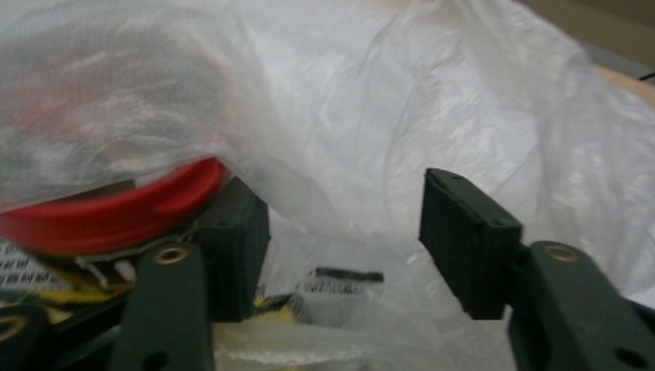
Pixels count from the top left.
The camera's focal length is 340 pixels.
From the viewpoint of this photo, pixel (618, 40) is 114.6 cm away.
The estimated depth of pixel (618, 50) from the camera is 116.3 cm.
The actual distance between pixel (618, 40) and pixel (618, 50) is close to 3.4 cm.
